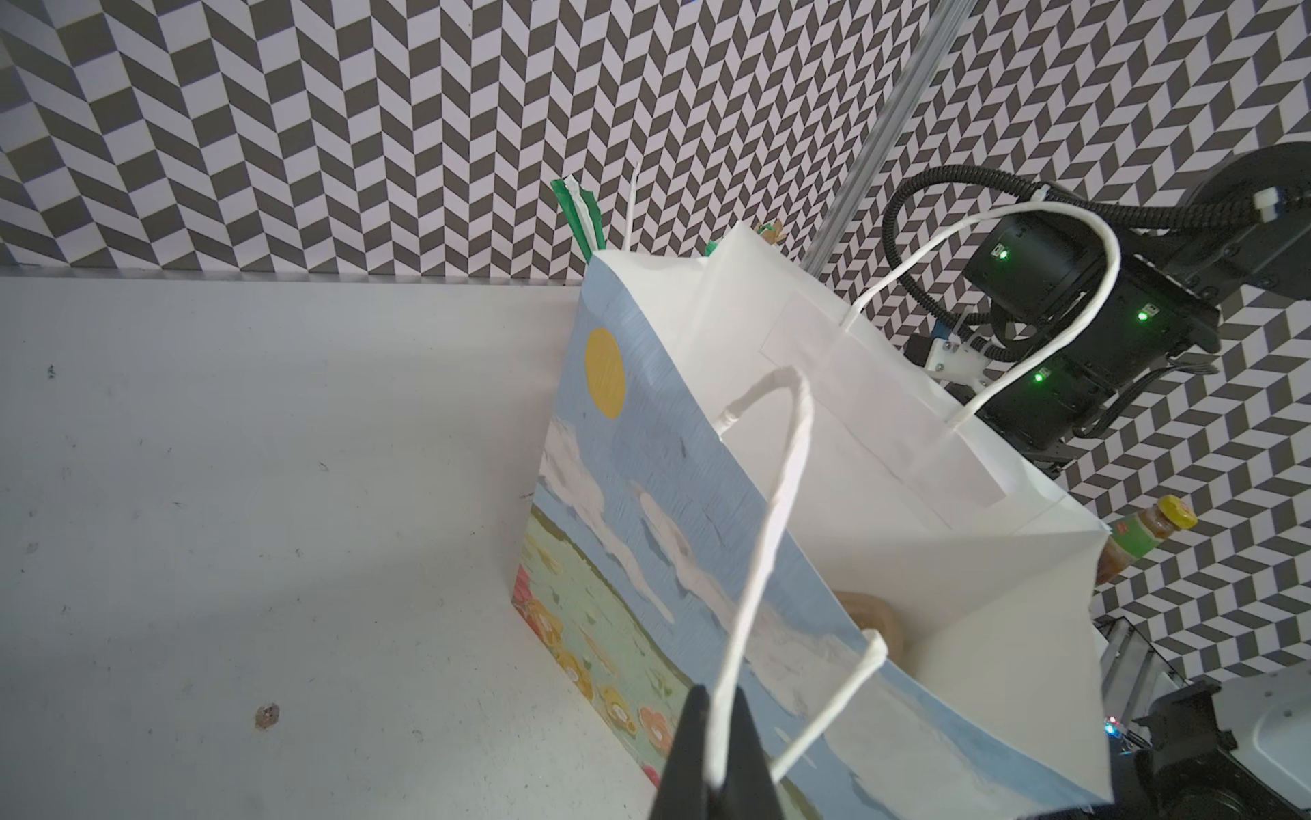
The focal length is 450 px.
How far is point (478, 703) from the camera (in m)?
0.29
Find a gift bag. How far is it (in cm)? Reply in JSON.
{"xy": [931, 522], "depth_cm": 26.8}
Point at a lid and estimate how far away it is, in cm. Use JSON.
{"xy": [1172, 505], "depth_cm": 46.4}
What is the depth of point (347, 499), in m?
0.34
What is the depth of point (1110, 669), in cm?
56.7
